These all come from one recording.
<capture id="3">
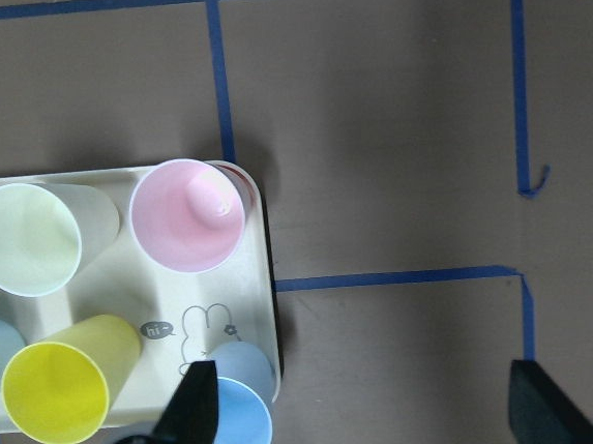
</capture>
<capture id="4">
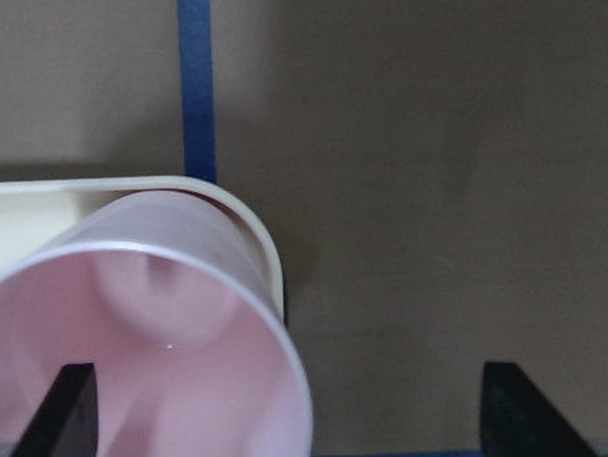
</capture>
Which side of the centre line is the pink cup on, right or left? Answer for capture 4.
Left
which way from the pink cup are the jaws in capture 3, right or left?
Right
